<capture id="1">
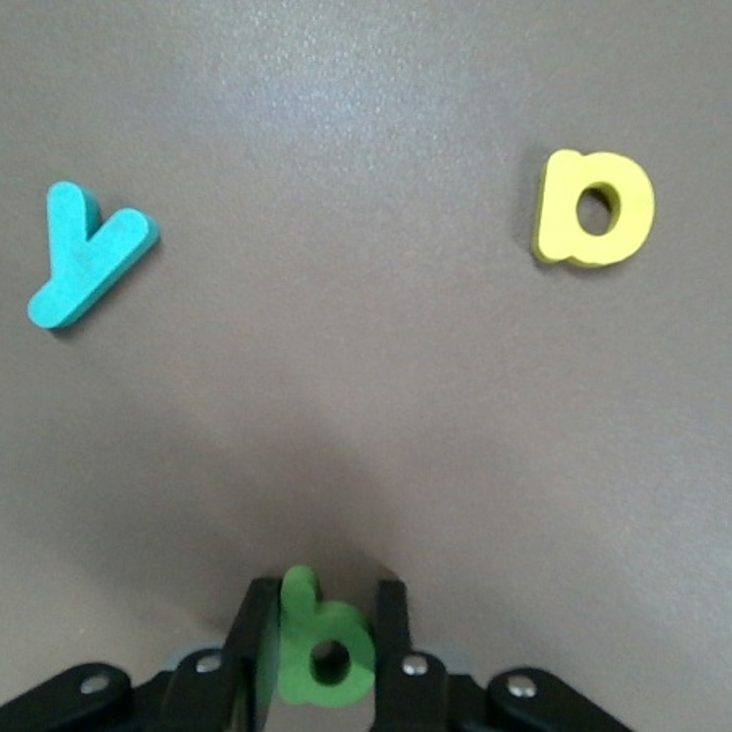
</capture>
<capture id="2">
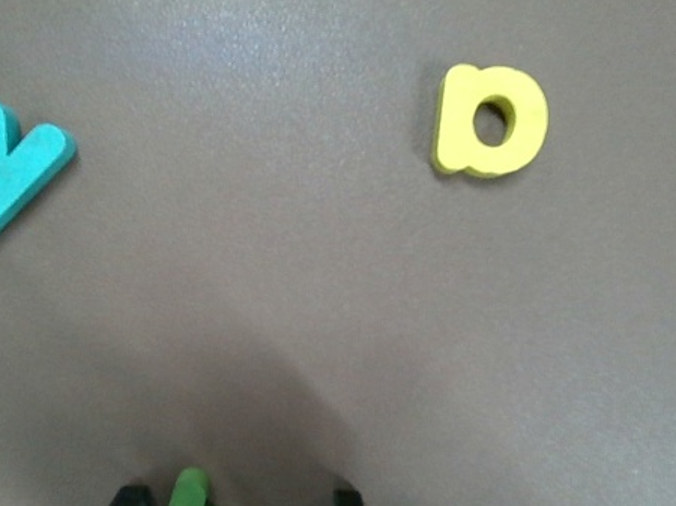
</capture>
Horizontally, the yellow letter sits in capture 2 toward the right.
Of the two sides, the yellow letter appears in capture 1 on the right.
